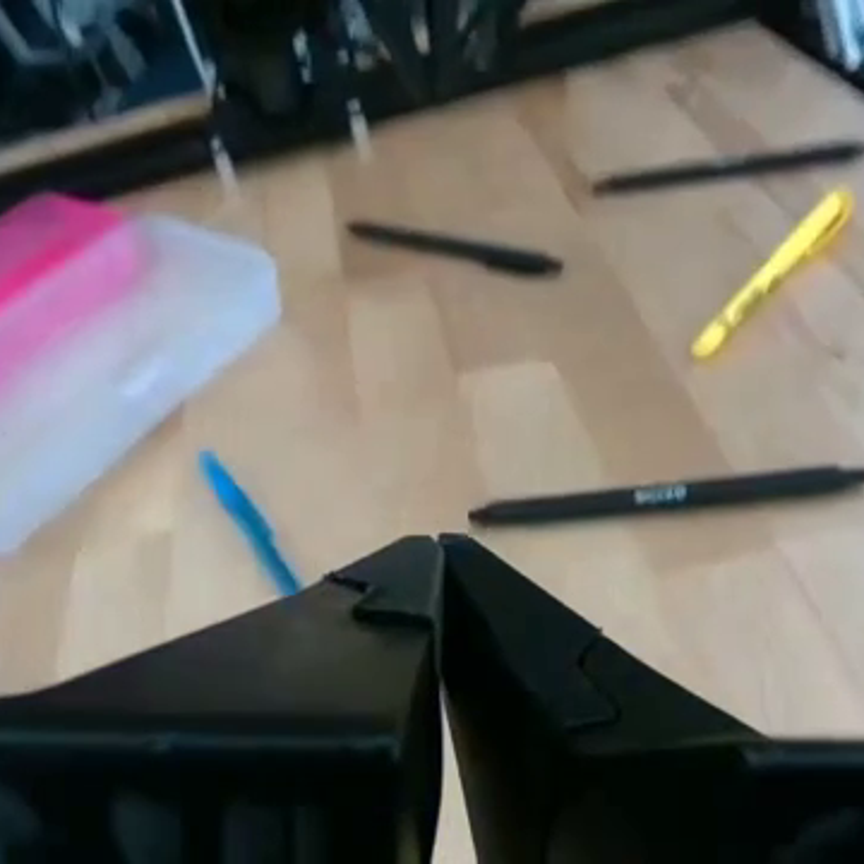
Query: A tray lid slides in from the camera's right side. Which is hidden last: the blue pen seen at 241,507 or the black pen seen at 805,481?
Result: the blue pen
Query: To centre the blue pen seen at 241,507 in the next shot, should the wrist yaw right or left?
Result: left
